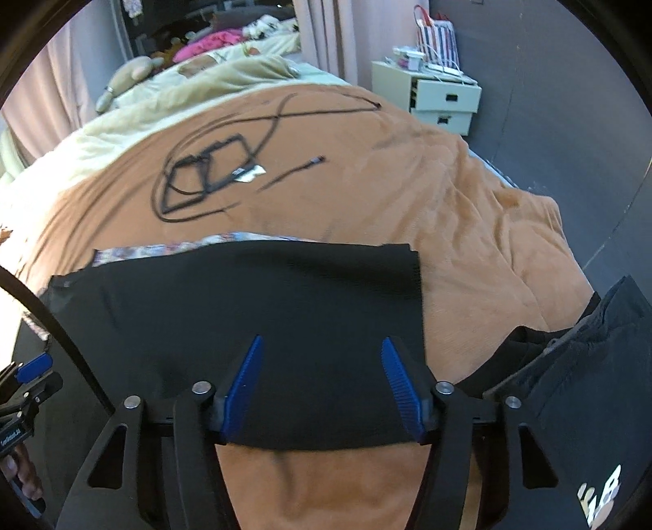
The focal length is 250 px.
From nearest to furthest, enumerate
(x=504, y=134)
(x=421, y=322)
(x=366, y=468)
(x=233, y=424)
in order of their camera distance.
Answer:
(x=233, y=424), (x=366, y=468), (x=421, y=322), (x=504, y=134)

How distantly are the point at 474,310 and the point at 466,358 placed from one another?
5.2 cm

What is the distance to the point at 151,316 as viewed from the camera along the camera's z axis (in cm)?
26.3

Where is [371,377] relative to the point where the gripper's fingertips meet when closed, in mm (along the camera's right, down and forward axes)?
(40, 47, 74)

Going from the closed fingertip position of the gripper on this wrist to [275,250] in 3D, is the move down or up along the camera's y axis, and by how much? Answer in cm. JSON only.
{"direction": "up", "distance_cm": 6.9}

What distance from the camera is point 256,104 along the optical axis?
1.732ft

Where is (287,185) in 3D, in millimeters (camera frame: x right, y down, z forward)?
(-52, -137, 357)

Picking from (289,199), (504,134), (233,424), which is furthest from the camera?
(504,134)

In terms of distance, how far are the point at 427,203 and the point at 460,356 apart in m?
0.20

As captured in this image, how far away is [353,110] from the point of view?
1.392ft

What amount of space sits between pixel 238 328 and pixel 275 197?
0.20 meters

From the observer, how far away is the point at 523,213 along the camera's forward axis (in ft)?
0.91

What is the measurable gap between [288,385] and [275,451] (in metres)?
0.06

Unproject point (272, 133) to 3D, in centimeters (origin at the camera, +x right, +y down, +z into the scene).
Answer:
(-9.3, -26.9, 41.5)

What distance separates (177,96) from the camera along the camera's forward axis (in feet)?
1.99

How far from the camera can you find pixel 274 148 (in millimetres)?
393

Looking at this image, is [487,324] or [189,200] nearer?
[487,324]

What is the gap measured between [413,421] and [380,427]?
0.13m

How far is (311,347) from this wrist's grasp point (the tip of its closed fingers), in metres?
0.10

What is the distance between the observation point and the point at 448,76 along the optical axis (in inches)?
29.30

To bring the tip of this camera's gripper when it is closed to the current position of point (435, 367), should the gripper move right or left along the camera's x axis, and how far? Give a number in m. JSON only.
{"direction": "right", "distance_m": 0.099}

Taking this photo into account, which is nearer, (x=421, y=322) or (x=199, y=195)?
(x=421, y=322)

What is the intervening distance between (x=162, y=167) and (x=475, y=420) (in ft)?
2.00

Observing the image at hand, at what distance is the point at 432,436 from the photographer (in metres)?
0.06

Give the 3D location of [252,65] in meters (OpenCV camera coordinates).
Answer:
(-0.230, -0.690, 0.592)

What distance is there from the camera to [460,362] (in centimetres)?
20.3
